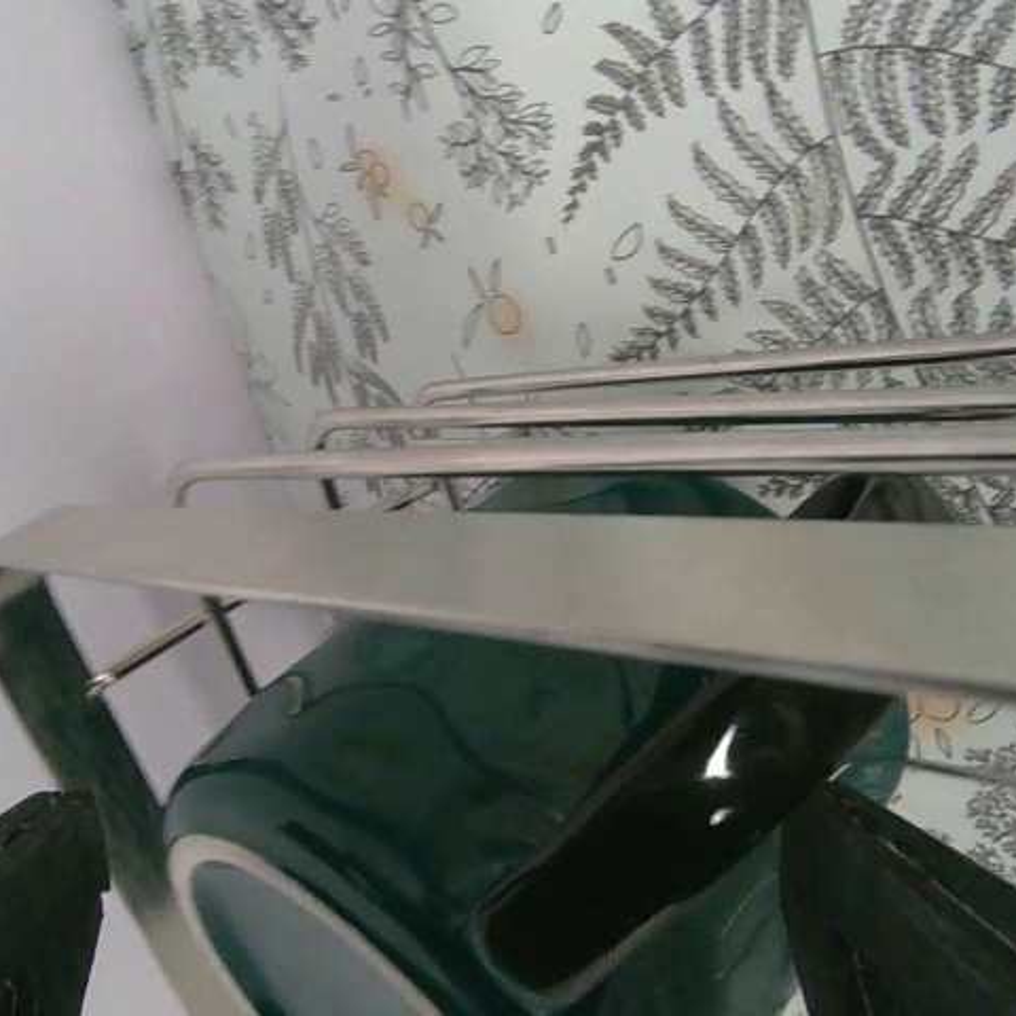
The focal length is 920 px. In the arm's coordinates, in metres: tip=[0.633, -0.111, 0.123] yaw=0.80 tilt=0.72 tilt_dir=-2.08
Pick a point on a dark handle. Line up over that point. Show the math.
Dark handle: pixel (676, 815)
Spot straight below the gripper: (568, 701)
Gap right in the image ≈ 0.018 m
Gap up in the image ≈ 0.005 m (measured in the arm's xy plane; from this camera angle, the point appears below the landing spot)
Image right, in the arm's axes = (cos(yaw), sin(yaw)) = (cos(0.80), sin(0.80)) = (0.697, 0.717)
Image up, in the arm's axes = (-sin(yaw), cos(yaw)) = (-0.717, 0.697)
Move = gap right × image right + gap up × image up = 0.018 × (0.697, 0.717) + 0.005 × (-0.717, 0.697) = (0.009, 0.016) m
Target = tip + move = (0.633, -0.111) + (0.009, 0.016) = (0.642, -0.095) m
Distance to move = √(0.009² + 0.016²) = 0.018 m
Lined up to begin with (within 0.02 m)? 0.018 < 0.02, so yes
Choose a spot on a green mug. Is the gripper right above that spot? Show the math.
Green mug: pixel (475, 813)
Spot straight below the gripper: (568, 701)
Gap right in the image ≈ -0.001 m
Gap up in the image ≈ -0.006 m
Image right, in the arm's axes = (cos(yaw), sin(yaw)) = (cos(0.80), sin(0.80)) = (0.697, 0.717)
Image up, in the arm's axes = (-sin(yaw), cos(yaw)) = (-0.717, 0.697)
Move = gap right × image right + gap up × image up = -0.001 × (0.697, 0.717) + (-0.006) × (-0.717, 0.697) = (0.004, -0.005) m
Target = tip + move = (0.633, -0.111) + (0.004, -0.005) = (0.637, -0.116) m
Distance to move = √(0.004² + (-0.005)²) = 0.006 m
Lined up (within 0.02 m)? 0.006 < 0.02, so yes
